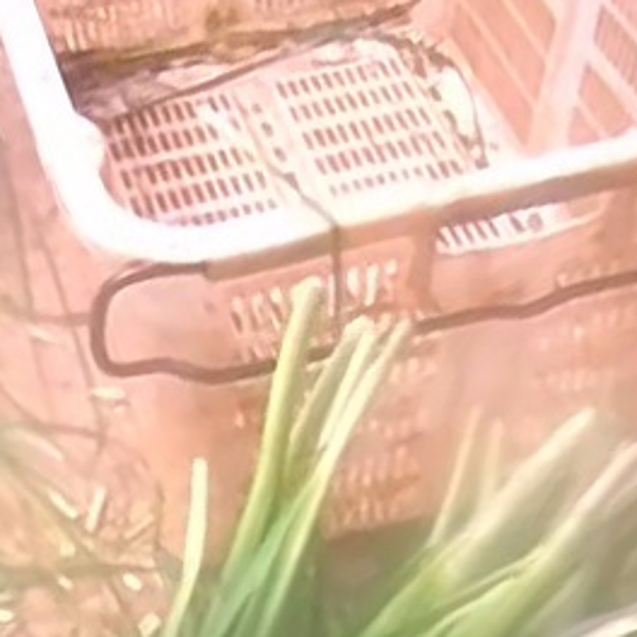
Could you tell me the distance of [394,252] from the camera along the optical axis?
30.90 inches

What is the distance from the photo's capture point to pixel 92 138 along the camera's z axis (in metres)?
0.793

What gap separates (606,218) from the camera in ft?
2.782

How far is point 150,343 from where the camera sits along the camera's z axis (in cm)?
80.2

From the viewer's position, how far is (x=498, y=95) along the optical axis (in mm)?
1399

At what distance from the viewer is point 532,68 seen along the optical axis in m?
1.351

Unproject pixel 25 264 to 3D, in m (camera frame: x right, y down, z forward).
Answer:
(-0.268, -0.050, 1.310)

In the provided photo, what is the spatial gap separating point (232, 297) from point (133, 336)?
0.197 ft

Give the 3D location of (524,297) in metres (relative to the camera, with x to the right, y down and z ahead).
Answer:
(0.122, -0.012, 0.867)

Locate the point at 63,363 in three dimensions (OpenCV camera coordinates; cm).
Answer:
(-21.3, 3.7, 120.2)

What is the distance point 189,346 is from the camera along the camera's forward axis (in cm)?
81.2

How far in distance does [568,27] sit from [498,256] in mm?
423

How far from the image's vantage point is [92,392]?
117.5 centimetres

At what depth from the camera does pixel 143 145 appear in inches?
52.65
